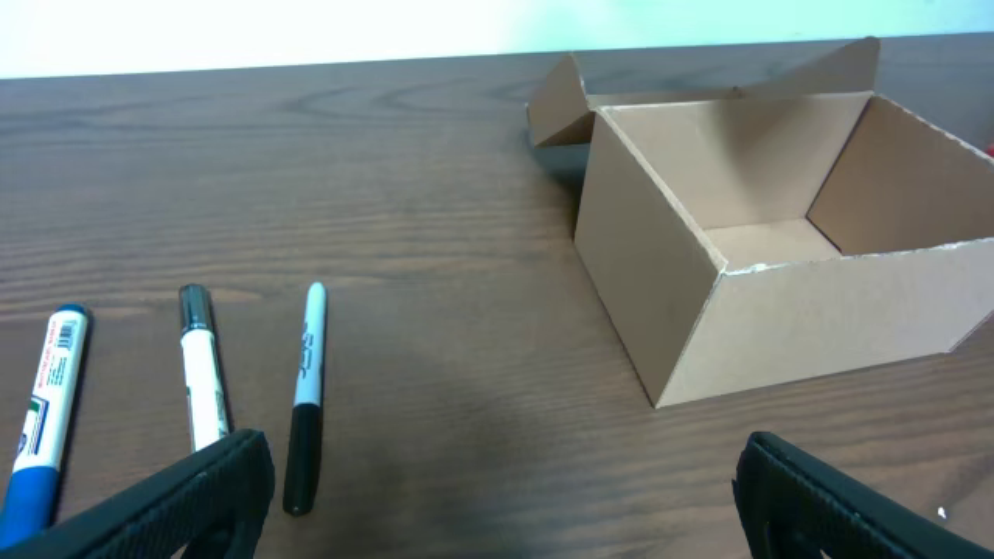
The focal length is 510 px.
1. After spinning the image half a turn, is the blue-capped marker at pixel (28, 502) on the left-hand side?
no
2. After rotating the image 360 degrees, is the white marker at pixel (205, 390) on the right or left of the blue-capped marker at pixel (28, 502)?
right
